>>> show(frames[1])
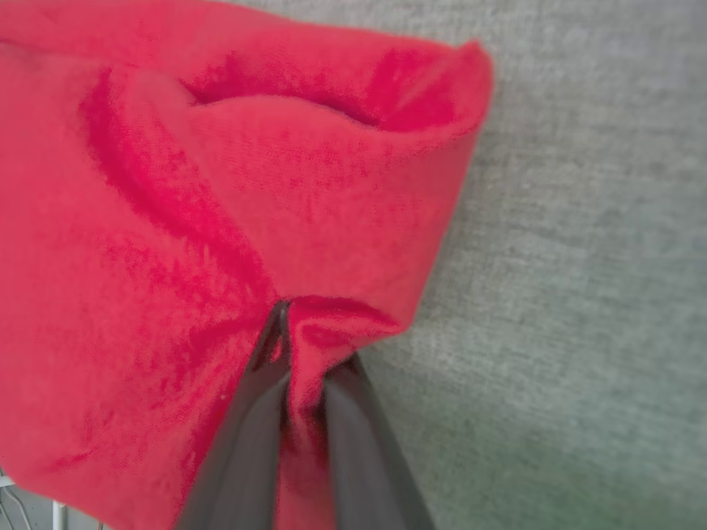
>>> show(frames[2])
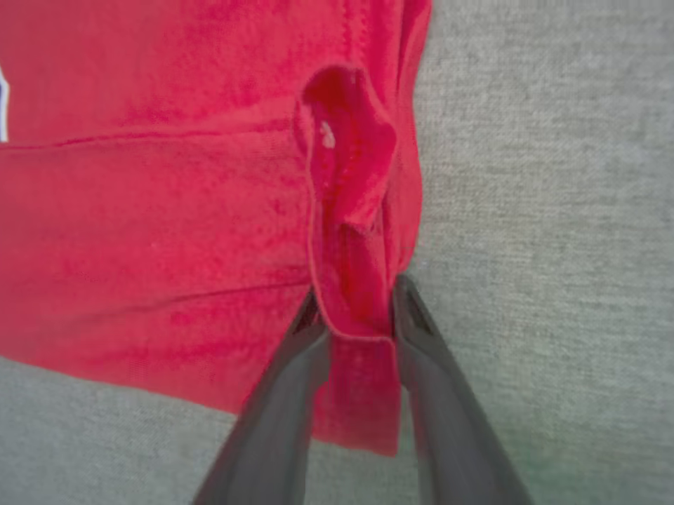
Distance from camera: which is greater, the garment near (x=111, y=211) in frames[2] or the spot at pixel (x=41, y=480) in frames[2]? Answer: When the garment near (x=111, y=211) in frames[2] and the spot at pixel (x=41, y=480) in frames[2] are compared by camera distance, the farther is the spot at pixel (x=41, y=480) in frames[2].
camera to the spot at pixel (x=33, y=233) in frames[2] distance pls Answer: As far as I can tell, the spot at pixel (x=33, y=233) in frames[2] is 12.1 cm from the camera.
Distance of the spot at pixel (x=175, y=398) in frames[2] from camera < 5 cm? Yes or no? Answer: no
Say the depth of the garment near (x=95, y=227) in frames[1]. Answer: The range from the camera to the garment near (x=95, y=227) in frames[1] is 10.0 cm.
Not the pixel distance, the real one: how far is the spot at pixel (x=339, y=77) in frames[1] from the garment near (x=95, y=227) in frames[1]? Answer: The segment joining the spot at pixel (x=339, y=77) in frames[1] and the garment near (x=95, y=227) in frames[1] has a length of 7.5 cm.
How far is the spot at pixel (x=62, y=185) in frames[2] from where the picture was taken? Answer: In camera coordinates, the spot at pixel (x=62, y=185) in frames[2] has a depth of 11.4 cm.
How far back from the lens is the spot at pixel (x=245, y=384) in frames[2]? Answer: The z-distance from the camera to the spot at pixel (x=245, y=384) in frames[2] is 10.7 cm.
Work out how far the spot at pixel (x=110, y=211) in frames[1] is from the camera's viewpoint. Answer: In camera coordinates, the spot at pixel (x=110, y=211) in frames[1] has a depth of 10.0 cm.
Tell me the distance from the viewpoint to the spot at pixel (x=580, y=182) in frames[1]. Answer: As far as I can tell, the spot at pixel (x=580, y=182) in frames[1] is 7.8 cm from the camera.
